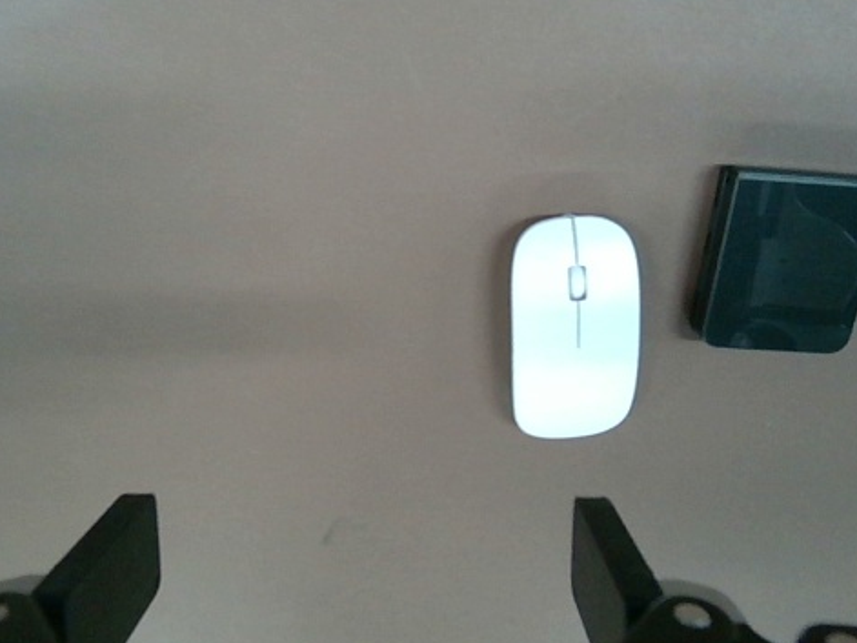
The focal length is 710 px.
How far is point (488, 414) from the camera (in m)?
0.352
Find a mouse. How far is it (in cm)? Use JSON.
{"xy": [575, 305], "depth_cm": 30.7}
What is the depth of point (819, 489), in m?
0.370
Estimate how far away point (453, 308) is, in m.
0.334
